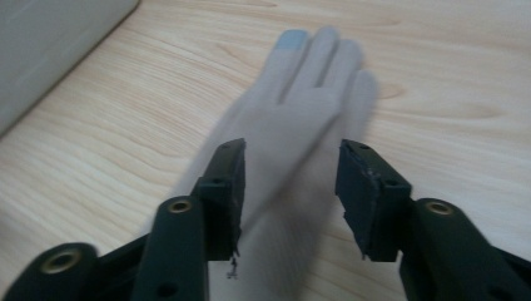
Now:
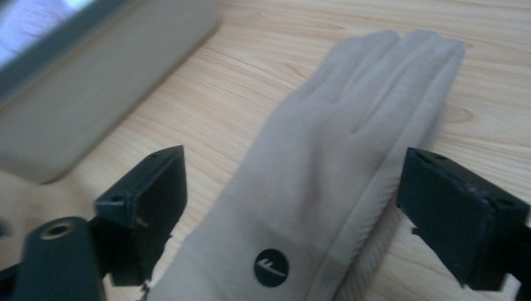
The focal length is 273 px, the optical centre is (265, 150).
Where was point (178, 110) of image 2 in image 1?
[95, 102]
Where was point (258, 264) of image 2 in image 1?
moved
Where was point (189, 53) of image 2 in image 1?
[105, 34]
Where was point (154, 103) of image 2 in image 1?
[65, 95]
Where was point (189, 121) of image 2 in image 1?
[110, 113]
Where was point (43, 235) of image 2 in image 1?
on the gripper
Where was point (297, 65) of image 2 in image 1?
[229, 46]
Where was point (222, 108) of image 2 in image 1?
[148, 96]
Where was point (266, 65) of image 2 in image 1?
[195, 47]
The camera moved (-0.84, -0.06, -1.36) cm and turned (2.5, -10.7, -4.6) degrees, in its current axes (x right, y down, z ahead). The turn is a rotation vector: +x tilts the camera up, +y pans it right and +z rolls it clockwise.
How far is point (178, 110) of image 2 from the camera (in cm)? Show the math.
Same point in image 1: (95, 102)
Lens distortion: small
Corrected for the turn = (95, 102) rotated by (-2.5, 10.7, 4.6) degrees = (163, 108)
Shift in x = 163 − 178 = -15 px
Pixels from centre = 163 − 265 = -102 px
Depth = (focal length × move right − pixels from centre × move ahead) ÷ shift = (273 × (-0.84) − (-102) × (-1.36)) ÷ (-15) = (-229.32 − 138.72) ÷ (-15) = -368.04 ÷ (-15) = 24.5 cm
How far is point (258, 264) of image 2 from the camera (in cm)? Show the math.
Same point in image 1: it moved, so can't triangulate
Depth by eye ≈ 12.0 cm
